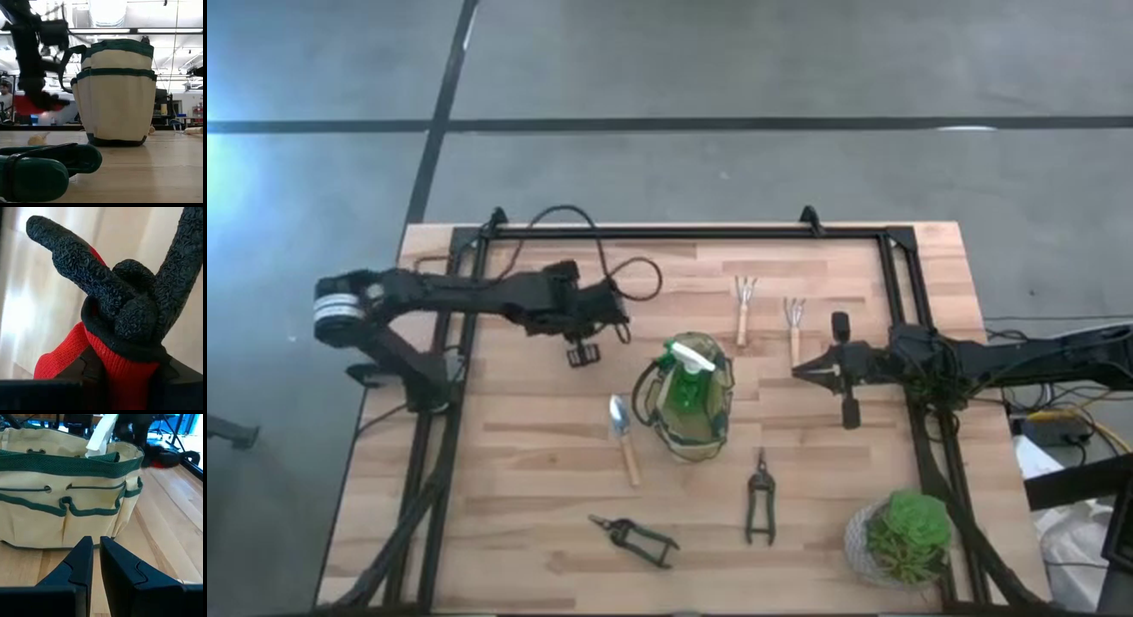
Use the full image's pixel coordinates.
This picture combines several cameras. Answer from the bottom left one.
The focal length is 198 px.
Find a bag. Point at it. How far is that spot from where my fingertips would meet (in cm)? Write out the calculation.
Where the fingertips would meet: at (100, 545), depth ≈ 10.9 cm
Bag: at (58, 496), depth ≈ 21.2 cm
Forward = object depth - fingertip depth = 21.2 - 10.9 = 10.3 cm
Right of the fingertips ≈ -3.6 cm
Down from the fingertips ≈ -3.6 cm
Straight-line distance = √(forward² + right² + down²) = √(10.3² + (-3.6)² + (-3.6)²) = 11.5 cm
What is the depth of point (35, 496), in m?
0.212
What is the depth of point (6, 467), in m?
0.193
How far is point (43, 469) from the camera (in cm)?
19.5
